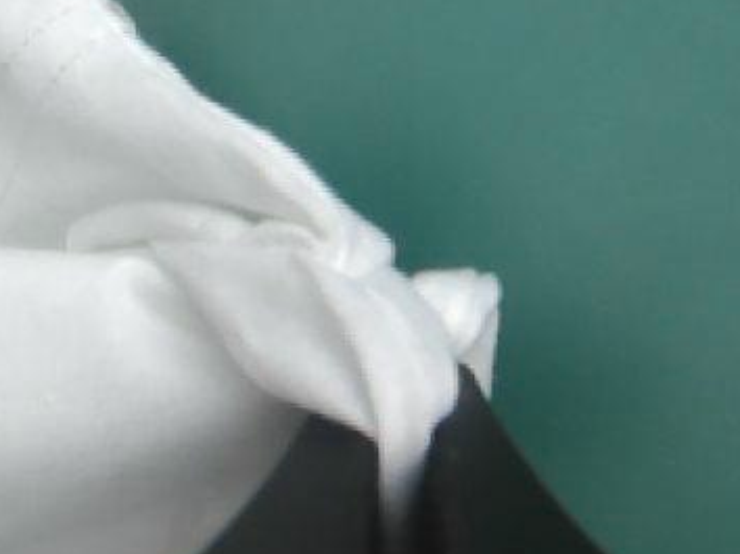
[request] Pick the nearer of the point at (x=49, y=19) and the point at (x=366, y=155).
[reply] the point at (x=49, y=19)
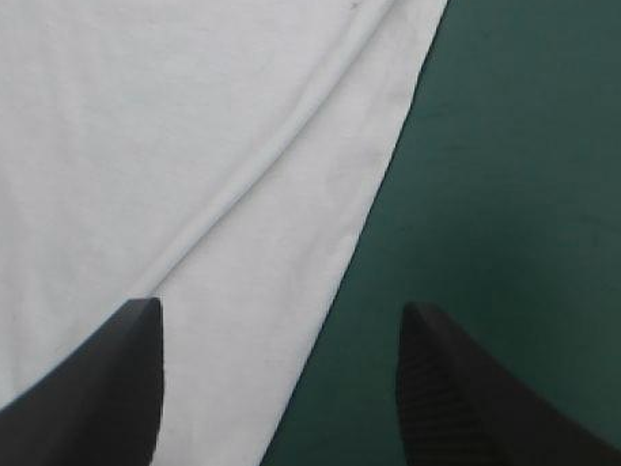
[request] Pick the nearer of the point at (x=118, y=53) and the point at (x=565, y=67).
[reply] the point at (x=565, y=67)
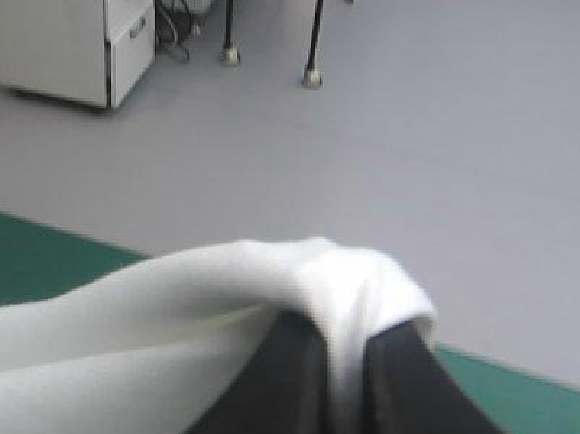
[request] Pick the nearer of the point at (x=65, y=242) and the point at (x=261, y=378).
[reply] the point at (x=261, y=378)
